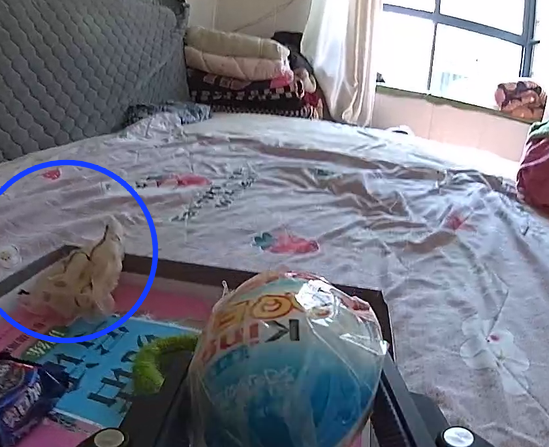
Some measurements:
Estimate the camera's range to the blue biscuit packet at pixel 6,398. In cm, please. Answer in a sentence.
The depth of the blue biscuit packet at pixel 6,398 is 16.0 cm.
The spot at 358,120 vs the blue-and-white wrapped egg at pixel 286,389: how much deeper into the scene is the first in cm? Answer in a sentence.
From the viewpoint, the spot at 358,120 is farther than the blue-and-white wrapped egg at pixel 286,389 by approximately 251.3 cm.
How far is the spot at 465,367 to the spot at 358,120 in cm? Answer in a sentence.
The straight-line distance between the spot at 465,367 and the spot at 358,120 is 250.3 cm.
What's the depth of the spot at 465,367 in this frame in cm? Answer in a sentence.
The spot at 465,367 appears at a camera distance of 26.1 cm.
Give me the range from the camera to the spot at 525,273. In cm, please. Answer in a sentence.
The picture puts the spot at 525,273 at a depth of 41.8 cm.
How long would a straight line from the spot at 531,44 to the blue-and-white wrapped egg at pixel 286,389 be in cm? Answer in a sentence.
The actual distance between the spot at 531,44 and the blue-and-white wrapped egg at pixel 286,389 is close to 389.4 cm.
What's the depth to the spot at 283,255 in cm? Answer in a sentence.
From the viewpoint of this photo, the spot at 283,255 is 43.8 cm away.
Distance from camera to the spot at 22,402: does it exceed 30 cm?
No.
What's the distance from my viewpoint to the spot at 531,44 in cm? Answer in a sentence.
The spot at 531,44 appears at a camera distance of 277.6 cm.
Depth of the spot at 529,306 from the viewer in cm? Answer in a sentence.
The distance from the camera to the spot at 529,306 is 35.2 cm.
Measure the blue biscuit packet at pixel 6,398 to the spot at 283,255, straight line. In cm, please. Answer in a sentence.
The spot at 283,255 lies at a distance from the blue biscuit packet at pixel 6,398 of about 32.0 cm.
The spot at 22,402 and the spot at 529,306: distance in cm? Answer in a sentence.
The spot at 22,402 and the spot at 529,306 sit about 44.3 cm from each other.
